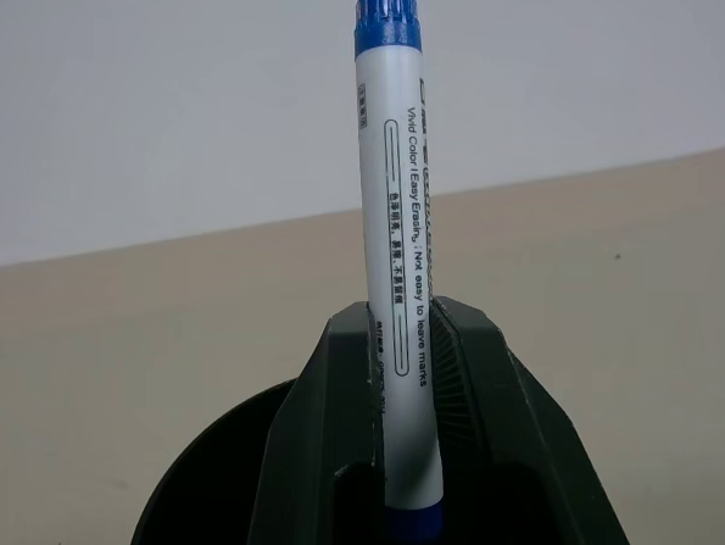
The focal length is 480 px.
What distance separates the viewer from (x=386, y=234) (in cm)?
9.2

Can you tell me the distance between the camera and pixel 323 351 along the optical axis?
0.07m

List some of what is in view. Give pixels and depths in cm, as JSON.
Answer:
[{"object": "blue-capped marker", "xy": [397, 285], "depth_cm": 9.2}]

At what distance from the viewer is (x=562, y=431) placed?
6.3cm

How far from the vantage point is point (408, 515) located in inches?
3.48

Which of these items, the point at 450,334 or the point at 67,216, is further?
the point at 67,216

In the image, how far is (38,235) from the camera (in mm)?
575

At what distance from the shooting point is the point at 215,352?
1.190 ft

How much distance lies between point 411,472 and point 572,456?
0.04 meters

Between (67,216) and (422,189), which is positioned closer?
(422,189)

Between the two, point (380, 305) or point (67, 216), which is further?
point (67, 216)

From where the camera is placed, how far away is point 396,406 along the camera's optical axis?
0.09 m

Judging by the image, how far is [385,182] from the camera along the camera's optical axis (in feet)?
0.30

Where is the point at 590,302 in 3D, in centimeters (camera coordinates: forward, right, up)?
(37.7, 18.0, -2.4)

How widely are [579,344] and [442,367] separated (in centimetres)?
28.3

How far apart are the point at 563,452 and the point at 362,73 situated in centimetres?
7.4

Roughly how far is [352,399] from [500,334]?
27 mm

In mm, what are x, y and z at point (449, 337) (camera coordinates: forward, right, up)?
(77, 14, -10)
